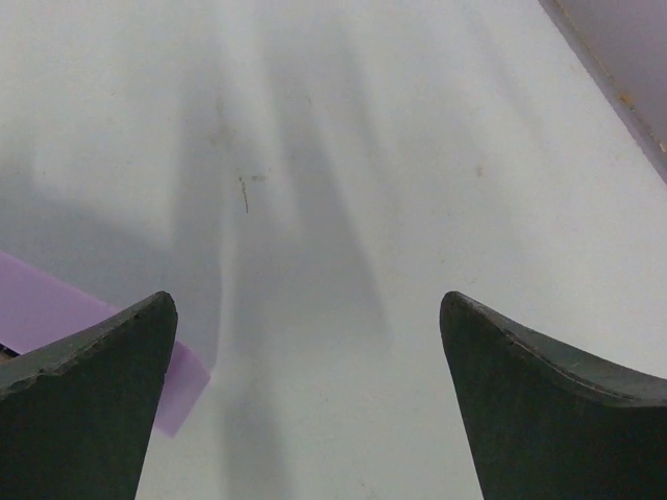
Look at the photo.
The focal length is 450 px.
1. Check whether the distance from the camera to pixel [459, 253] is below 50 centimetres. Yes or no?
yes
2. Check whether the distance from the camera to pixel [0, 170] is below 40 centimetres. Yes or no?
yes
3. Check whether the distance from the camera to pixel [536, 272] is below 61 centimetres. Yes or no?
yes
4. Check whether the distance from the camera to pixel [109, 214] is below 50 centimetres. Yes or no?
yes
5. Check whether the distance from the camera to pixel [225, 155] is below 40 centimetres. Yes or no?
yes
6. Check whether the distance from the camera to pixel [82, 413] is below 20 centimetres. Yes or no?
yes
